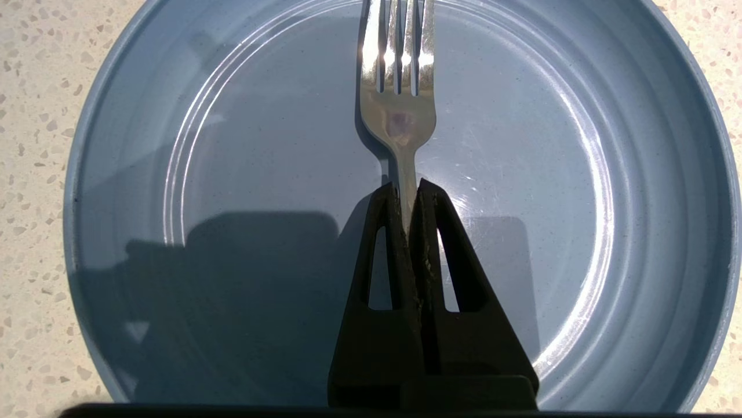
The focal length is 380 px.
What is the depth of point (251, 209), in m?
0.128
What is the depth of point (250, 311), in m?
0.123
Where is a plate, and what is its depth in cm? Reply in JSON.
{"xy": [230, 164], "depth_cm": 12.9}
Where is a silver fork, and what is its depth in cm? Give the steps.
Position in the image: (397, 112)
Opposite edges: (361, 116), (435, 115)
Size in pixels = √((435 - 361)² + (116 - 115)²) = 74 px
Actual size ≈ 2.5 cm
Depth = focal length × actual size / size in pixels = 380 × 2.5 / 74 = 12.8 cm
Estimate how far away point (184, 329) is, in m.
0.123
